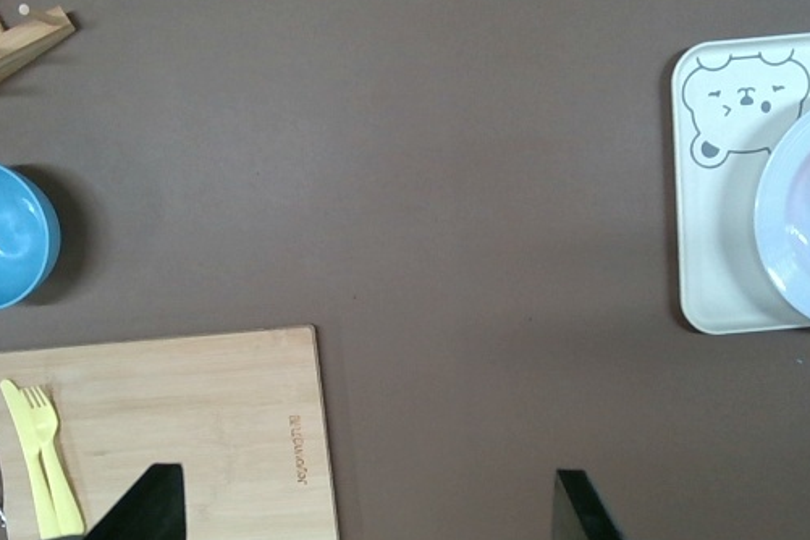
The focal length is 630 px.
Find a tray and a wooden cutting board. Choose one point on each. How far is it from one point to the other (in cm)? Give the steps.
Tray: pixel (739, 89), depth ≈ 56.6 cm
Wooden cutting board: pixel (227, 406), depth ≈ 59.8 cm
Gap in the image plane ≈ 55.9 cm
Depth gap = 59.8 − 56.6 = 3.2 cm
Total distance = √(gap in the image plane² + depth gap²) = √(55.9² + 3.2²) = 56.0 cm
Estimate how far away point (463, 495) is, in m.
0.619
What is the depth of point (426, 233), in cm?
59.1
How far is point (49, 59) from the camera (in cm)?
57.9
